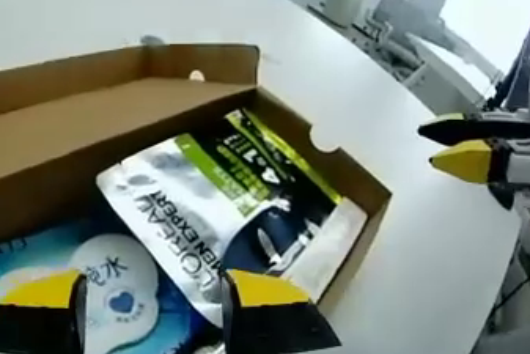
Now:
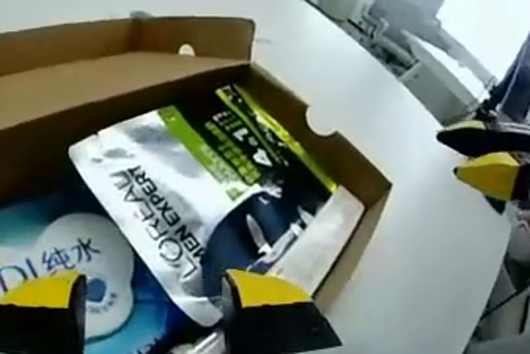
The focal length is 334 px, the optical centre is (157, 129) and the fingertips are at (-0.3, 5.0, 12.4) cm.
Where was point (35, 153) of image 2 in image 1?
[64, 182]
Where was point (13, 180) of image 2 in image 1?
[46, 207]
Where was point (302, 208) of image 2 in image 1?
[309, 220]
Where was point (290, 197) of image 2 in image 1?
[297, 210]
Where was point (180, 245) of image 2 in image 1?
[199, 258]
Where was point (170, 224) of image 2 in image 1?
[190, 240]
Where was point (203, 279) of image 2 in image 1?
[220, 288]
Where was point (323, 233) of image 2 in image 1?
[328, 243]
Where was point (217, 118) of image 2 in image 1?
[228, 142]
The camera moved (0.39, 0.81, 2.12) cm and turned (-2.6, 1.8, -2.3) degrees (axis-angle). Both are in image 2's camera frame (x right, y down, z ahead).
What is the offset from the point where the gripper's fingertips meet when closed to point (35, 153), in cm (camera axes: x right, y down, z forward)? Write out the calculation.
In image 1: (64, 182)
Lens distortion: too large to triangulate
Depth: about 16.7 cm
Right of the camera: about -6.4 cm
Down from the camera: about 1.3 cm
From the fingertips = (right, down, depth) - fingertips = (-6.4, 1.3, 16.7) - (-0.3, 5.0, 12.4) = (-6.1, -3.7, 4.3) cm
Between the fingers? no
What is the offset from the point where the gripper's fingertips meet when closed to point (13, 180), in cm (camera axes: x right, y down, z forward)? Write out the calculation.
In image 1: (46, 207)
Lens distortion: too large to triangulate
Depth: about 16.9 cm
Right of the camera: about -7.9 cm
Down from the camera: about 2.8 cm
From the fingertips = (right, down, depth) - fingertips = (-7.9, 2.8, 16.9) - (-0.3, 5.0, 12.4) = (-7.6, -2.2, 4.5) cm
Between the fingers? no
